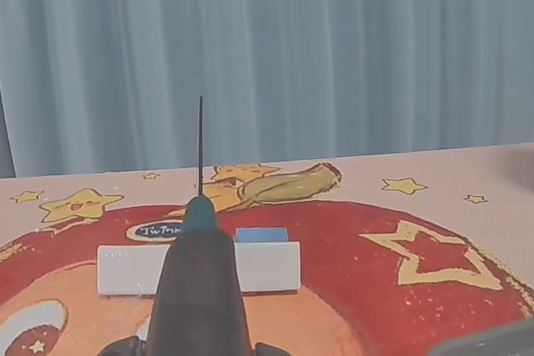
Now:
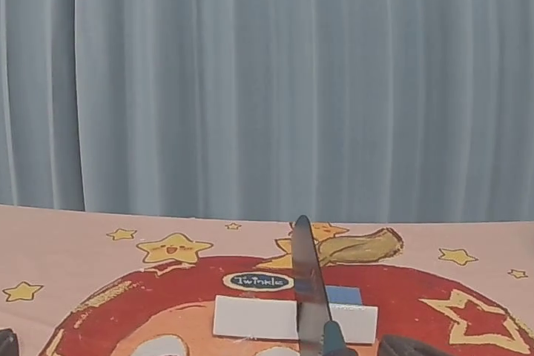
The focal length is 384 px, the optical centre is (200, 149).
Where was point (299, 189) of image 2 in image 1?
[239, 139]
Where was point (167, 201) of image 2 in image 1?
[100, 162]
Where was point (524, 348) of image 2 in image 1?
[494, 283]
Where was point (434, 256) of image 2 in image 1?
[376, 188]
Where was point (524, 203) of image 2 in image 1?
[475, 139]
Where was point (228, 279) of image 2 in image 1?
[133, 232]
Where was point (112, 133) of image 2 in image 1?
[38, 101]
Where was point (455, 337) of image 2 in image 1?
[406, 276]
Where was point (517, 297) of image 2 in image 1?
[477, 224]
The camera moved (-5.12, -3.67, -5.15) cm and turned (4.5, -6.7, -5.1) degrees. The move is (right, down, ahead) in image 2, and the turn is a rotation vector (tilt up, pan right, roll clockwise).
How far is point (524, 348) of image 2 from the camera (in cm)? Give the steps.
In image 1: (494, 283)
Lens distortion: too large to triangulate
Estimated depth ≈ 20.1 cm
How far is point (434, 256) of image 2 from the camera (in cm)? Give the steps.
In image 1: (376, 188)
Lens distortion: too large to triangulate
Estimated depth ≈ 35.6 cm
